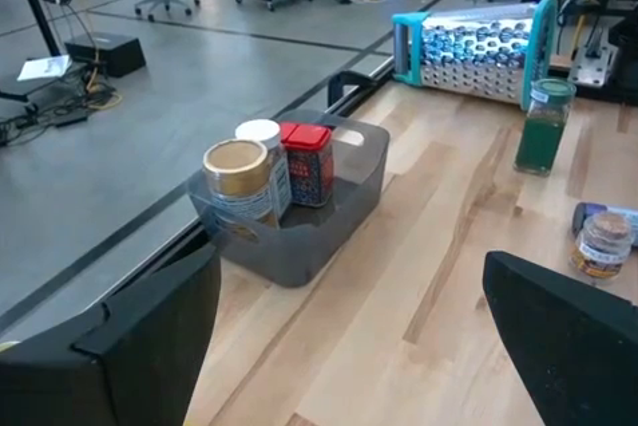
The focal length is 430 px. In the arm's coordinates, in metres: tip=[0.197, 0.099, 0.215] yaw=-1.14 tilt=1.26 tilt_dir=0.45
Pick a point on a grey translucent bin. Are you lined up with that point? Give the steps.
Grey translucent bin: at (285, 253)
Going straight down, the gripper lands: below the image
Gap right in the image ≈ -0.048 m
Gap up in the image ≈ 0.172 m
Image right, in the arm's axes = (cos(yaw), sin(yaw)) = (cos(-1.14), sin(-1.14)) = (0.418, -0.909)
Image up, in the arm's axes = (-sin(yaw), cos(yaw)) = (0.909, 0.418)
Move = gap right × image right + gap up × image up = -0.048 × (0.418, -0.909) + 0.172 × (0.909, 0.418) = (0.136, 0.116) m
Goal = tip + move = (0.197, 0.099) + (0.136, 0.116) = (0.333, 0.215) m
Length of the move = √(0.136² + 0.116²) = 0.179 m
Lined up (within 0.02 m)? 0.179 ≥ 0.02, so no
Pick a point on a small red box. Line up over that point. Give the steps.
Small red box: at (305, 138)
Going straight down, the gripper lands: below the image
Gap right in the image ≈ -0.030 m
Gap up in the image ≈ 0.286 m
Image right, in the arm's axes = (cos(yaw), sin(yaw)) = (cos(-1.14), sin(-1.14)) = (0.418, -0.909)
Image up, in the arm's axes = (-sin(yaw), cos(yaw)) = (0.909, 0.418)
Move = gap right × image right + gap up × image up = -0.030 × (0.418, -0.909) + 0.286 × (0.909, 0.418) = (0.247, 0.147) m
Goal = tip + move = (0.197, 0.099) + (0.247, 0.147) = (0.444, 0.246) m
Length of the move = √(0.247² + 0.147²) = 0.287 m
Lined up already (within 0.02 m)? 0.287 ≥ 0.02, so no
